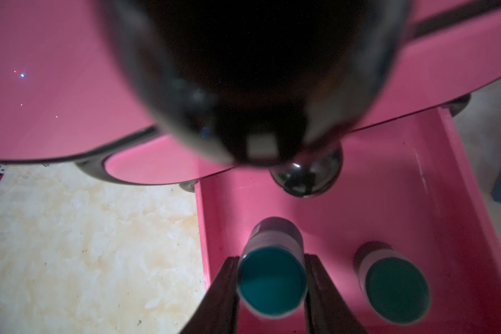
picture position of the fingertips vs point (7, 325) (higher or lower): Higher.
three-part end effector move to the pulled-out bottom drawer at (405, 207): 9.8 centimeters right, then 0.1 centimeters up, then 4.6 centimeters forward.
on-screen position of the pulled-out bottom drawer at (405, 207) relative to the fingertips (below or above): Above.
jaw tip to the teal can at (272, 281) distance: 1.8 centimeters.
